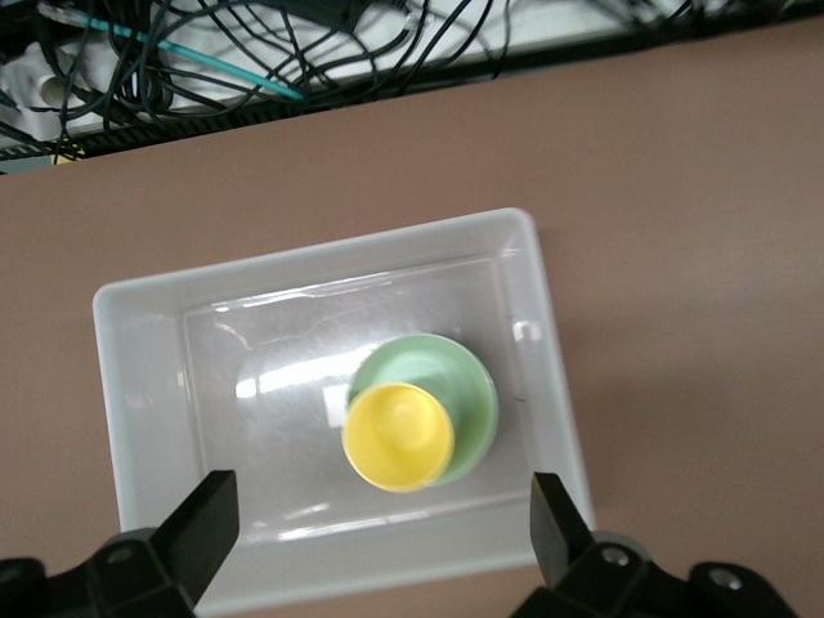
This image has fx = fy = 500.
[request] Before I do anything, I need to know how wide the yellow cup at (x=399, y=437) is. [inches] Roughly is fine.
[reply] The yellow cup at (x=399, y=437) is roughly 3 in across.
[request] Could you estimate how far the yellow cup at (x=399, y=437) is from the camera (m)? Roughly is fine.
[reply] The camera sees the yellow cup at (x=399, y=437) at a depth of 0.37 m.
